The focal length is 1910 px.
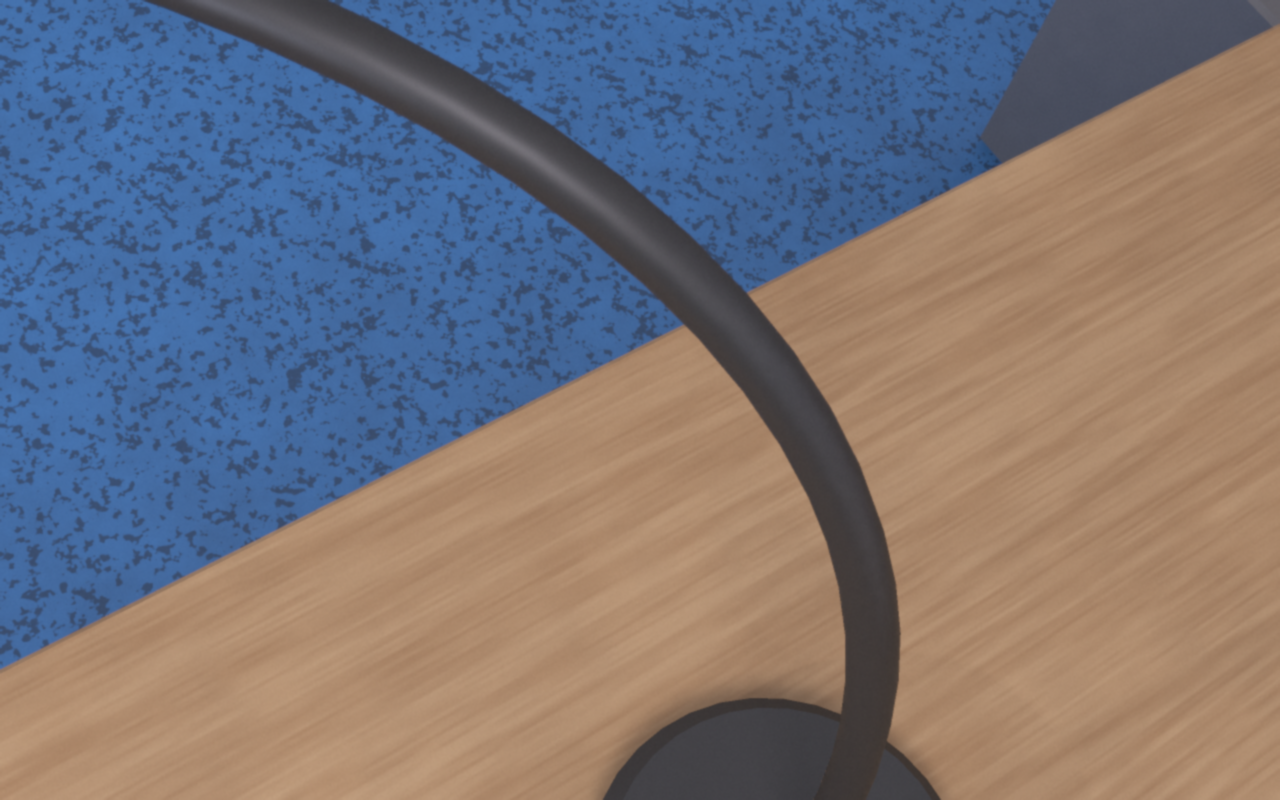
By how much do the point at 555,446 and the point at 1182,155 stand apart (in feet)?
0.91

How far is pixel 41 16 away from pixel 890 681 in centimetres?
121.8

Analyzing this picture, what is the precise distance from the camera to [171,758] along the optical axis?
0.53 meters

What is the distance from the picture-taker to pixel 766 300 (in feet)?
2.11

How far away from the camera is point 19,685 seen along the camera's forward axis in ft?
1.74

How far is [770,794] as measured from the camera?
53.6 cm

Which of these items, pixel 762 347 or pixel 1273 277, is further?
pixel 1273 277

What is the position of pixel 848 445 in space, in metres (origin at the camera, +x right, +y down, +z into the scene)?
(0.038, 0.008, 0.351)

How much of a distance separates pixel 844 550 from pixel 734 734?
0.620 feet

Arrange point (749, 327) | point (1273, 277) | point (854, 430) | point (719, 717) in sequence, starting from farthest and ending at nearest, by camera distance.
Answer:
1. point (1273, 277)
2. point (854, 430)
3. point (719, 717)
4. point (749, 327)

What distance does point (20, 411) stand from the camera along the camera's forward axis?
128.7 cm

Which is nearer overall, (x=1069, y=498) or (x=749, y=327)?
(x=749, y=327)

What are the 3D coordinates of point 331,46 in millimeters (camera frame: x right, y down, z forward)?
(-50, -57, 308)

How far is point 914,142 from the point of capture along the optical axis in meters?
1.56

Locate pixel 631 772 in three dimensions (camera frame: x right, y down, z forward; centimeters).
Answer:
(-0.2, 10.4, 53.3)

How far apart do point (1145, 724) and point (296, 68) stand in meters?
1.04

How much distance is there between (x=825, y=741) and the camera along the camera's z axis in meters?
0.55

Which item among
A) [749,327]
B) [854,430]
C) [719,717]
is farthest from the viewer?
[854,430]

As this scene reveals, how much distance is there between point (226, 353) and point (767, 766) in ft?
2.87

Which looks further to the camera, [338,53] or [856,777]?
[856,777]

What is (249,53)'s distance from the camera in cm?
147.5

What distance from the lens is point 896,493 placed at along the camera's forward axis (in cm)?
61.5

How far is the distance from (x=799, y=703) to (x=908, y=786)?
3.9 centimetres
